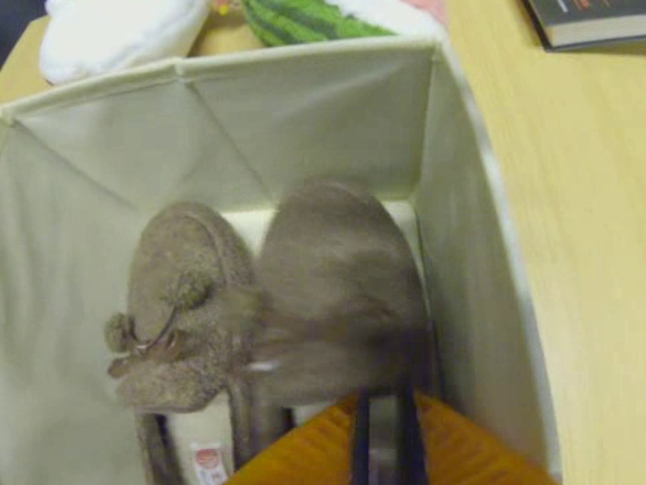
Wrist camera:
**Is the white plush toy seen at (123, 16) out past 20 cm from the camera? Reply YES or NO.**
YES

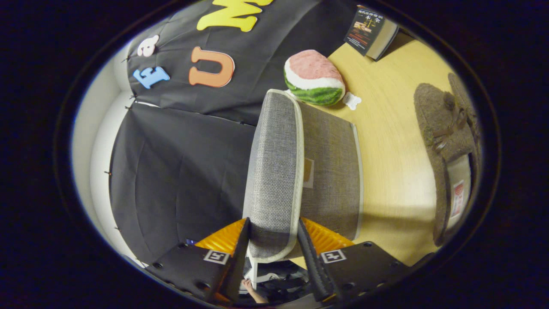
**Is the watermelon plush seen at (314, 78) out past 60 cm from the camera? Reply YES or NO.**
NO

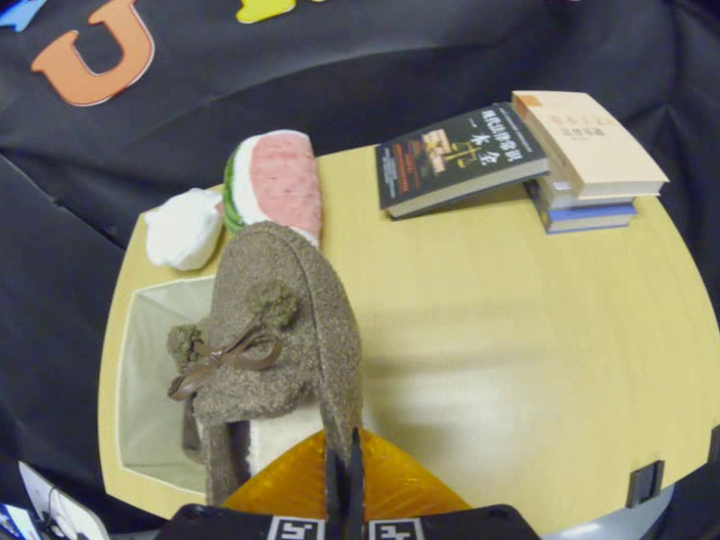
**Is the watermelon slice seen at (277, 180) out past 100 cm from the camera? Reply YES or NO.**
NO

